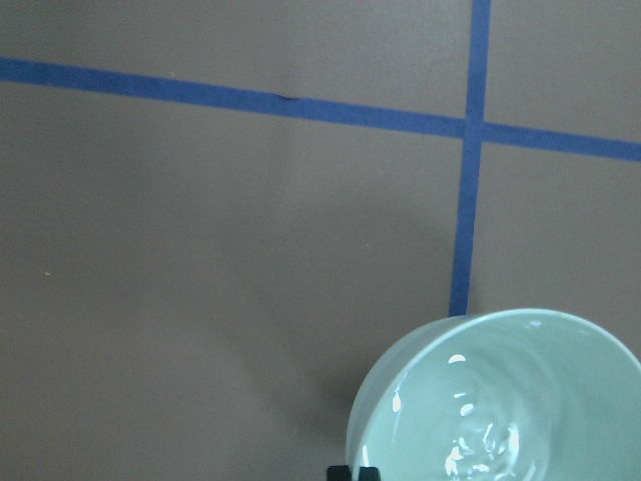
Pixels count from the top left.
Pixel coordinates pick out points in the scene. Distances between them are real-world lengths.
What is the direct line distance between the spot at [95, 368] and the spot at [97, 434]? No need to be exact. 3 cm
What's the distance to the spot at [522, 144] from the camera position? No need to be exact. 24 cm
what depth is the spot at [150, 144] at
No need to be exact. 21 cm
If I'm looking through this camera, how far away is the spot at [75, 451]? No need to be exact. 21 cm
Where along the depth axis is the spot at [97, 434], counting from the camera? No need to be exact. 22 cm
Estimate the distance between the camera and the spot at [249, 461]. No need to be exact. 23 cm
